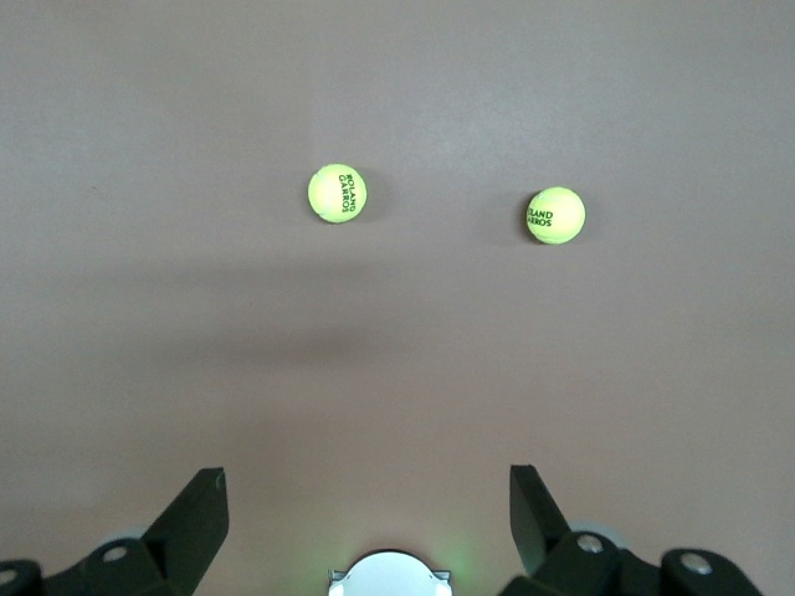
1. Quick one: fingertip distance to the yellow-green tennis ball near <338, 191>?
17.3 inches
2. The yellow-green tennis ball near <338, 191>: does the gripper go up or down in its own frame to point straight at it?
up
